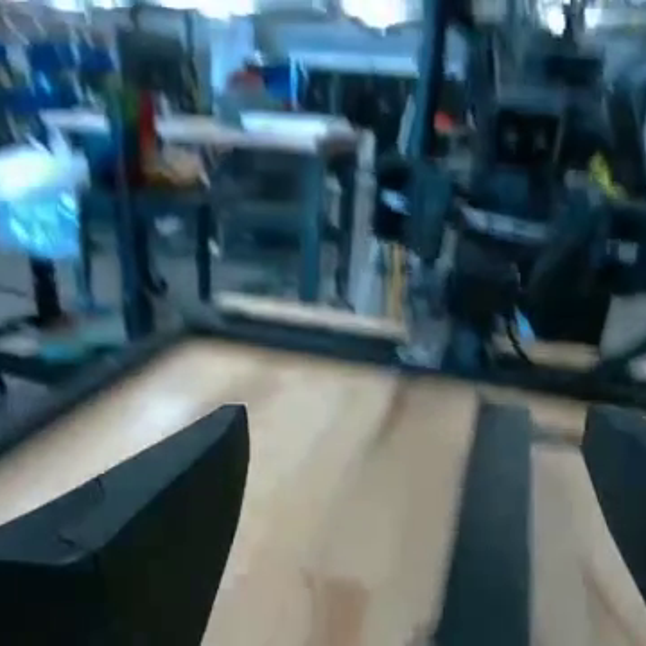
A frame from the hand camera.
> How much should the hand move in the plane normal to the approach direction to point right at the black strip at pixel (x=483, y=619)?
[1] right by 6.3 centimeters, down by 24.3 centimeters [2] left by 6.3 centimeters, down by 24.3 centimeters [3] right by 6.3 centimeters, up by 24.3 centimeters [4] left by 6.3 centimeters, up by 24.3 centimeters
1
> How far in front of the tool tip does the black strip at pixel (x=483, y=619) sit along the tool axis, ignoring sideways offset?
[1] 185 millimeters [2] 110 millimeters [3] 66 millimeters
1
